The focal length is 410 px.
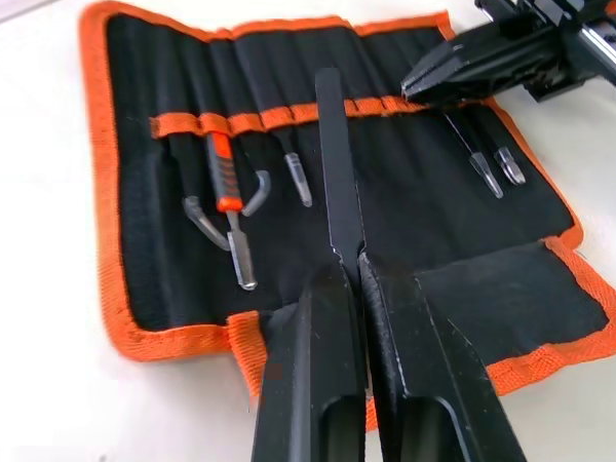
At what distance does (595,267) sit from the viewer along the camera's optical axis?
189 millimetres

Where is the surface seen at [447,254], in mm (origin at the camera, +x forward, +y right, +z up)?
(171, 59, -10)

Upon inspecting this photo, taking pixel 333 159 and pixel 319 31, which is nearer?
pixel 333 159

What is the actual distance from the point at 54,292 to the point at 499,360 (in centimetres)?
15.7

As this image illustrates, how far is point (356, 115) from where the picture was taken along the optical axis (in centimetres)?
20.1

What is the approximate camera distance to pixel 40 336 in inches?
5.15

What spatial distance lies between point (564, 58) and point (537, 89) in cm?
2.6

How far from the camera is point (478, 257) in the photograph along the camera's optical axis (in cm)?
17.3

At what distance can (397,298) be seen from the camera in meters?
0.072

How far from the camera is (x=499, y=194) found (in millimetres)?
194

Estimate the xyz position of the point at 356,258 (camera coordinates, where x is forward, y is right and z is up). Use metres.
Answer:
(0.097, 0.012, -0.007)

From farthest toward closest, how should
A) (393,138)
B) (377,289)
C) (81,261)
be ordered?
(393,138) → (81,261) → (377,289)

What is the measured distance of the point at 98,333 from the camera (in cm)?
13.4

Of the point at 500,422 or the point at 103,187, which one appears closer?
the point at 500,422

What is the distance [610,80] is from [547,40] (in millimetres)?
34

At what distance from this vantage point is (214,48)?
207 mm

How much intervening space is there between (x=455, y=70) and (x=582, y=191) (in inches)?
3.89

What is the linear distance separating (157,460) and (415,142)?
0.171m

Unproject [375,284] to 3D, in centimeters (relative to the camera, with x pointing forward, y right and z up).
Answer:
(7.8, 1.3, -1.0)

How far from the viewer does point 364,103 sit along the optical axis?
206 mm

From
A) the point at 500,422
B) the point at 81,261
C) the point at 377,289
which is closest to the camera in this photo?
the point at 500,422

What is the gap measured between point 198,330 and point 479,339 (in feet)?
0.334

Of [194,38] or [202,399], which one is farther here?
[194,38]
